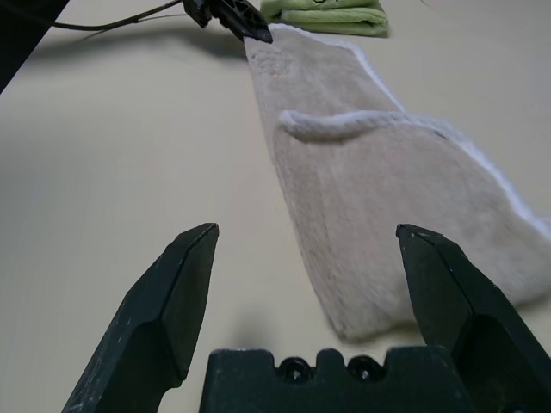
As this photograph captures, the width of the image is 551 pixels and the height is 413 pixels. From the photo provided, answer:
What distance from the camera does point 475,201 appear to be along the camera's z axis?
0.213m

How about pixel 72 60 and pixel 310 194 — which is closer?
pixel 310 194

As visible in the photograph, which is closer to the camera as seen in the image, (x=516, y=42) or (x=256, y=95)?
(x=256, y=95)

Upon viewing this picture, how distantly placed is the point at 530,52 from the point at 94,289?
2.065 ft

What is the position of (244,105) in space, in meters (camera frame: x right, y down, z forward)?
(-0.024, -0.091, 0.299)

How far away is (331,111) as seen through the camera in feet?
0.927

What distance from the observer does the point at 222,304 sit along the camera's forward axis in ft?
0.519

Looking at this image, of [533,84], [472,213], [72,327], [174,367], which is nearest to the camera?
[174,367]

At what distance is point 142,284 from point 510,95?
1.425ft

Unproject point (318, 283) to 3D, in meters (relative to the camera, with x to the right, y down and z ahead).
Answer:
(0.024, 0.038, 0.171)

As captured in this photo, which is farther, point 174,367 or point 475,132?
point 475,132

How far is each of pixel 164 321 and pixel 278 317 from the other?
0.285 ft

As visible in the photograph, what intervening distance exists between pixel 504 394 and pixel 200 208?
0.165m

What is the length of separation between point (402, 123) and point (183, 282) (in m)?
0.225

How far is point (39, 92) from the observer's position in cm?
28.9

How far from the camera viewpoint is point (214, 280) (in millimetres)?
167

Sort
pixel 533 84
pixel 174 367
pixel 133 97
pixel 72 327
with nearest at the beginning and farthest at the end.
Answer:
1. pixel 174 367
2. pixel 72 327
3. pixel 133 97
4. pixel 533 84

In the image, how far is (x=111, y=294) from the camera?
15.7 cm

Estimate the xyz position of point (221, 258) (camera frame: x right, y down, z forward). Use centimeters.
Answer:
(-2.6, 2.6, 17.7)

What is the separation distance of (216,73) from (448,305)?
1.052 feet

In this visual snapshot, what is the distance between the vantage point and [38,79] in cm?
30.7

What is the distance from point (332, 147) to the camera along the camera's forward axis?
24.4 centimetres

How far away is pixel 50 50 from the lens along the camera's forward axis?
0.357m
